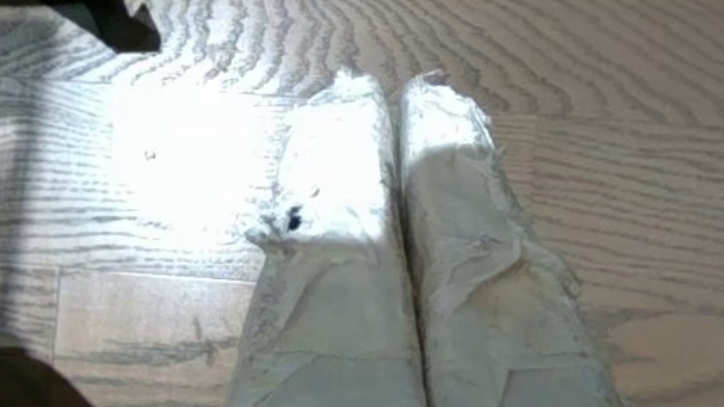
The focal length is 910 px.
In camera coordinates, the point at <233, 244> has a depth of 64.9 cm.
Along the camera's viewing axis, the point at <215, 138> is 64.8 cm out.
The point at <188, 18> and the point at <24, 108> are 13.5 cm apart.
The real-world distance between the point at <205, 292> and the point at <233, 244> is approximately 4.0 cm.
